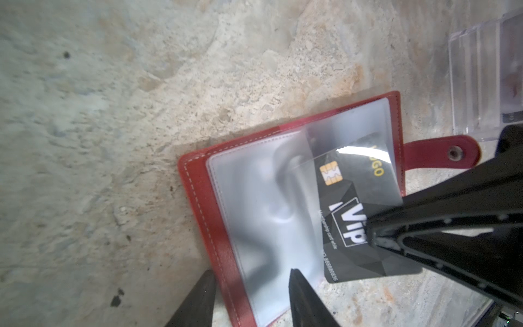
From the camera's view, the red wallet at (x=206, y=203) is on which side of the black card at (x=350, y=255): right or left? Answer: Left.
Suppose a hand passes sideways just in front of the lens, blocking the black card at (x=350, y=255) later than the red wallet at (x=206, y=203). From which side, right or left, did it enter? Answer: Left.
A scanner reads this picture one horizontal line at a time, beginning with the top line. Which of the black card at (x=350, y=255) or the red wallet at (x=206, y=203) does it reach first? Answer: The red wallet.
